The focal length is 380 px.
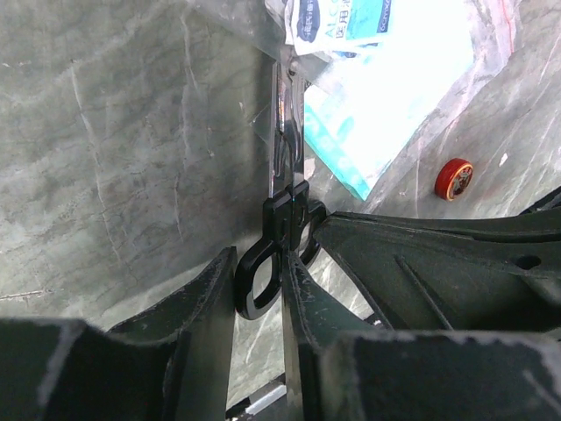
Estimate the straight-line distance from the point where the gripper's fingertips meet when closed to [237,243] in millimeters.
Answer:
14

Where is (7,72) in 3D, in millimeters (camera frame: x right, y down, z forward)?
(-66, -33, 90)

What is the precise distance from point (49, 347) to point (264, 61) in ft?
0.370

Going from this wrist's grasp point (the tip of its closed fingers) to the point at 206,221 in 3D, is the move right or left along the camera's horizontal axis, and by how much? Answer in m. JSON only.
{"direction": "left", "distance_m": 0.020}

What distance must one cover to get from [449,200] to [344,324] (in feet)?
0.584

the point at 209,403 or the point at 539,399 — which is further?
the point at 209,403

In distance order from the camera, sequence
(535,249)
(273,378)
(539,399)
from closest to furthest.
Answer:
(539,399)
(535,249)
(273,378)

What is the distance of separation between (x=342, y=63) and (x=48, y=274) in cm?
12.2

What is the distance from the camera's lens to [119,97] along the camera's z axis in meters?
0.107

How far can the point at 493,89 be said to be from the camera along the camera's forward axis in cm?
21.4

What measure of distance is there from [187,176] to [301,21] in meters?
0.062

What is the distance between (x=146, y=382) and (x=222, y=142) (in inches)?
3.66

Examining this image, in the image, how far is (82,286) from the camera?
0.127 m

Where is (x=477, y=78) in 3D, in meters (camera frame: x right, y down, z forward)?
(0.104, -0.070, 0.200)

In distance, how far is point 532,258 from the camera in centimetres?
13.6

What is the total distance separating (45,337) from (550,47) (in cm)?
29.0

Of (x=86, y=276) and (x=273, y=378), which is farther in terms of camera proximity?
(x=273, y=378)

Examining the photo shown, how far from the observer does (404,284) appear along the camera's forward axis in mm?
158

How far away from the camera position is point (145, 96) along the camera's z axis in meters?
0.111

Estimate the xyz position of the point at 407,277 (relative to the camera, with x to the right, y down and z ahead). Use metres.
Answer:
(0.053, 0.028, 0.157)

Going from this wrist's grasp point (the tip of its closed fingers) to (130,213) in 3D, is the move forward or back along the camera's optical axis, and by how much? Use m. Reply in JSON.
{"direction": "back", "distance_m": 0.025}

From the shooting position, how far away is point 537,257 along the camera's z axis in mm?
135

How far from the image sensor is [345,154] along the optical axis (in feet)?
0.529

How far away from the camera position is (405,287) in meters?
0.158

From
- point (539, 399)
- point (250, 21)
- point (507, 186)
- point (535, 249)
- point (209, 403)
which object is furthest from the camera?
point (507, 186)

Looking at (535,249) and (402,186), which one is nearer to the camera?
(535,249)

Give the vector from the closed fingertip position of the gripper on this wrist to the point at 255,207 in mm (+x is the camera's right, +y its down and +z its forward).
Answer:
(-2, -20, 5)
